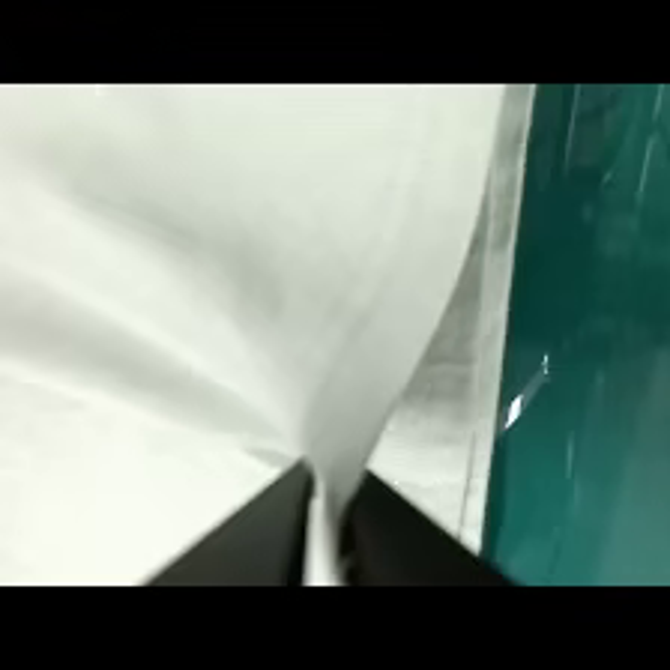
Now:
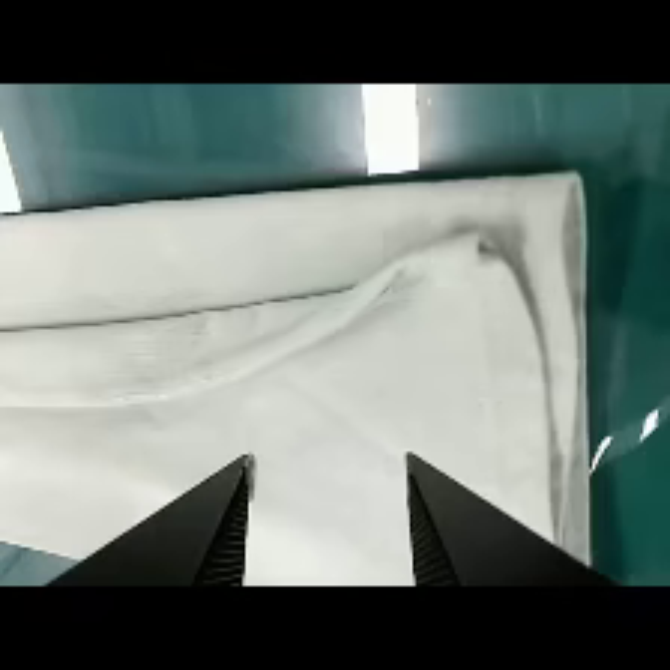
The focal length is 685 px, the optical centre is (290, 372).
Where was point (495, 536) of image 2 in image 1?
on the gripper
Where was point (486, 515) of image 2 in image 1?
on the gripper
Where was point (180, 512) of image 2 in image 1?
on the gripper
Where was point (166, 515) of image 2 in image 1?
on the gripper
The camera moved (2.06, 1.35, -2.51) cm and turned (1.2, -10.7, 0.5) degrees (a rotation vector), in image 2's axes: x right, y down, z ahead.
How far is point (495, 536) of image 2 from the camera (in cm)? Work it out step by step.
Same point in image 1: it moves with the camera, so can't triangulate
Depth ~ 12.3 cm
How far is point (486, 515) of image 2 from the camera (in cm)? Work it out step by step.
Same point in image 1: it moves with the camera, so can't triangulate
Depth ~ 13.2 cm
